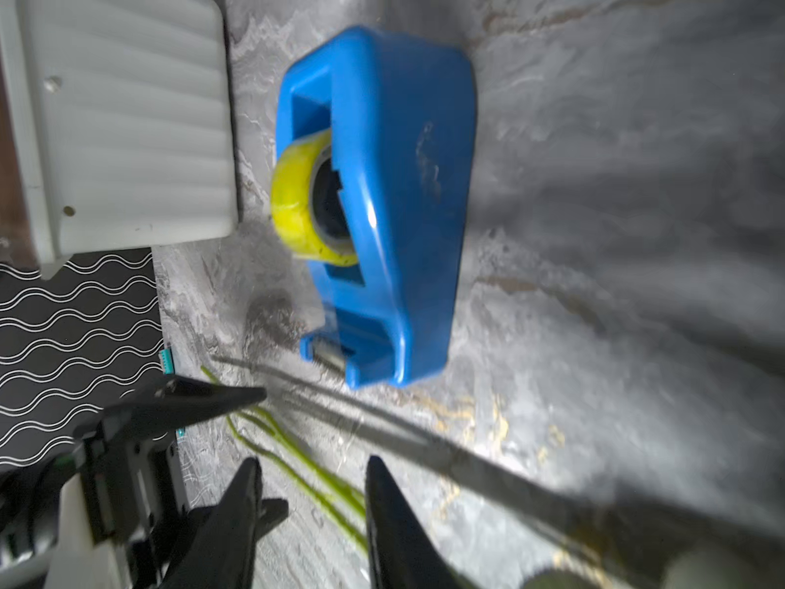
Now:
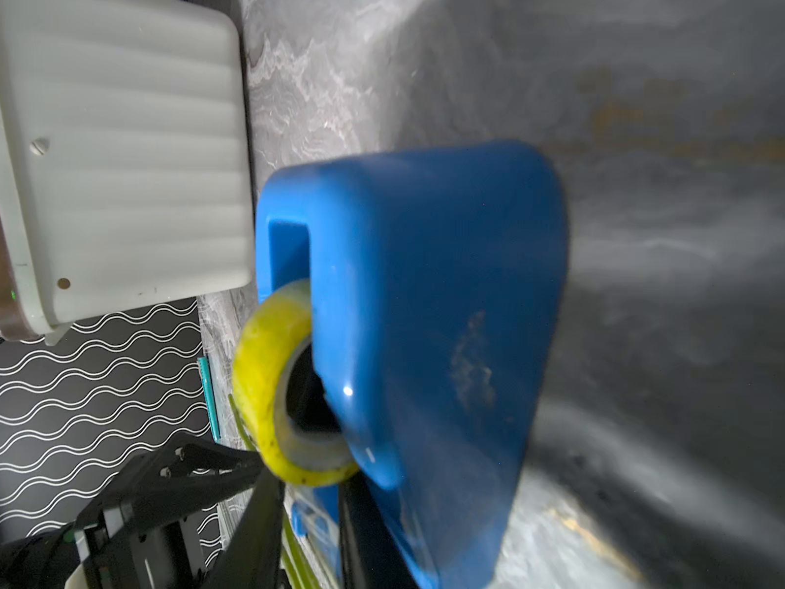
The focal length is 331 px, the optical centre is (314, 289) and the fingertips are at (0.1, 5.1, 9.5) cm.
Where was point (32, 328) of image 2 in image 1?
[37, 252]
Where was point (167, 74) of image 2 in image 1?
[164, 39]
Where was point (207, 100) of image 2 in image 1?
[198, 66]
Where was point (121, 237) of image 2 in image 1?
[122, 176]
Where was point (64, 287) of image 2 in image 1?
[69, 214]
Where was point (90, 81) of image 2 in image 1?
[99, 34]
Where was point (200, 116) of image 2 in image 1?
[191, 79]
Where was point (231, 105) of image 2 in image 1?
[217, 72]
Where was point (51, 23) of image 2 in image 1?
out of view
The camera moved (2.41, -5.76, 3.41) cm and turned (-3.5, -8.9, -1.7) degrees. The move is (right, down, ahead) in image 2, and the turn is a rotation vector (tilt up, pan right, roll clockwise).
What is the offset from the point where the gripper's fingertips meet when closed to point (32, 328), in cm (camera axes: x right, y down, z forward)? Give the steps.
Match in image 1: (37, 252)
Lens distortion: small
With the camera's turn undone = (37, 252) rotated by (3.5, 8.9, 1.7) degrees = (114, 230)
Disparity in y = 230 - 328 = -98 px
Pixels from centre = 230 - 289 = -59 px
Depth = (focal length * move down - pixels from centre * move ahead) / disparity = (331 * (-5.76) - (-59) * 3.41) / (-98) = (-1906.56 - (-201.19)) / (-98) = -1705.37 / (-98) = 17.4 cm
Right of the camera = (x - centre x) * depth / focal length = (32 - 314) * 17.4 / 331 = -14.8 cm
Down from the camera = (y - centre y) * depth / focal length = (328 - 289) * 17.4 / 331 = 2.1 cm
Offset = (right, down, depth) - fingertips = (-14.8, 2.1, 17.4) - (0.1, 5.1, 9.5) = (-14.9, -3.0, 7.9) cm
Would the fingertips close on that exact spot? no
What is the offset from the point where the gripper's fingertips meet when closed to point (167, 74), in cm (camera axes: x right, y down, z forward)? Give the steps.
Match in image 1: (164, 39)
Lens distortion: small
With the camera's turn undone = (164, 39) rotated by (3.5, 8.9, 1.7) degrees = (224, 17)
Disparity in x = 224 - 167 = 57 px
Pixels from centre = 224 - 314 = -90 px
Depth = (focal length * move right - pixels from centre * move ahead) / disparity = (331 * 2.41 - (-90) * 3.41) / 57 = (797.71 - (-306.9)) / 57 = 1104.61 / 57 = 19.4 cm
Right of the camera ~ -8.6 cm
Down from the camera ~ -11.8 cm
Offset = (right, down, depth) - fingertips = (-8.6, -11.8, 19.4) - (0.1, 5.1, 9.5) = (-8.7, -16.9, 9.9) cm
Would the fingertips close on that exact spot? no
